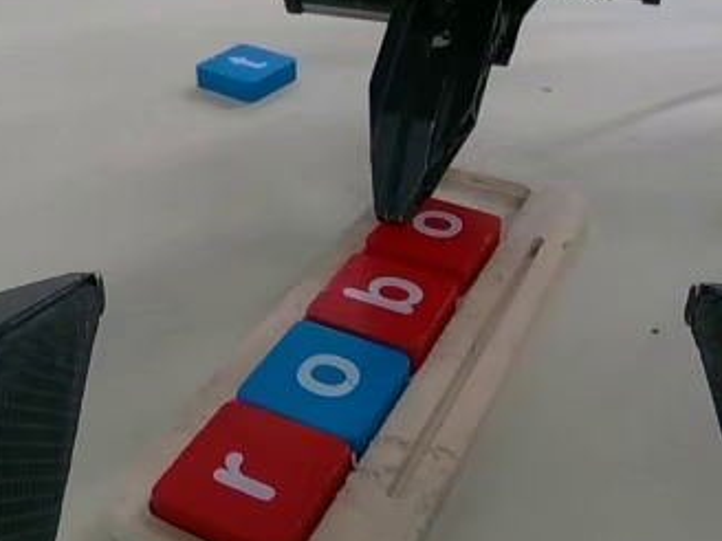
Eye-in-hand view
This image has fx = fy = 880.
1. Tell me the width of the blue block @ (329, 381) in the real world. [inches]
It's about 1.3 inches across.
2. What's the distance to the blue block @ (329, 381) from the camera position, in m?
The blue block @ (329, 381) sits about 0.210 meters away.
